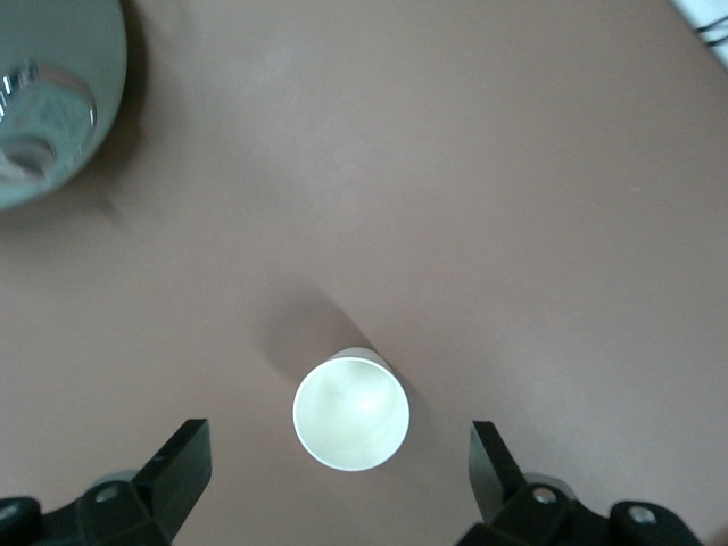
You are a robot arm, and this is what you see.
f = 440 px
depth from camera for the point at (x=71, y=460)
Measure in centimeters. 38.5
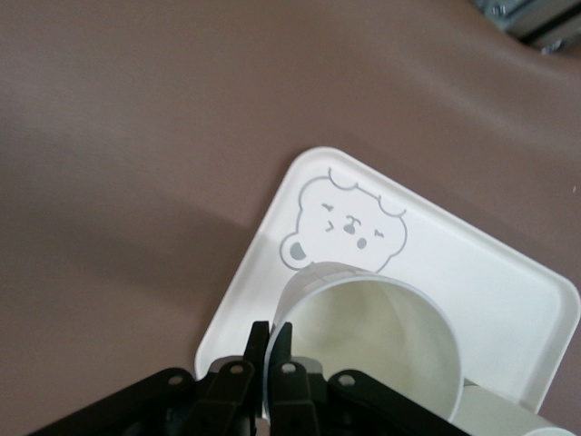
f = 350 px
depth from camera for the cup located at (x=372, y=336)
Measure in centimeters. 20.3
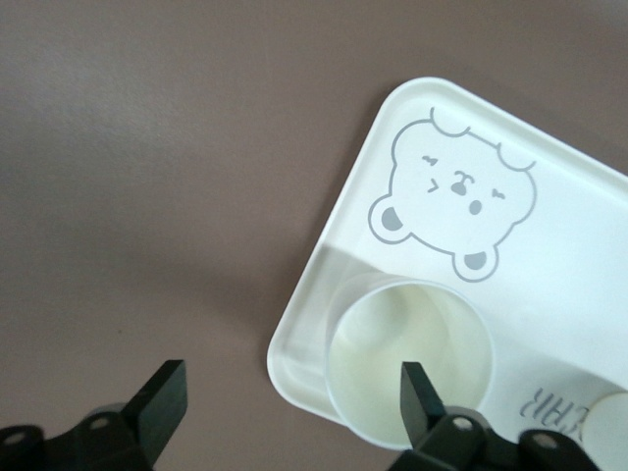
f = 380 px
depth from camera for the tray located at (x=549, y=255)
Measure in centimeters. 25.1
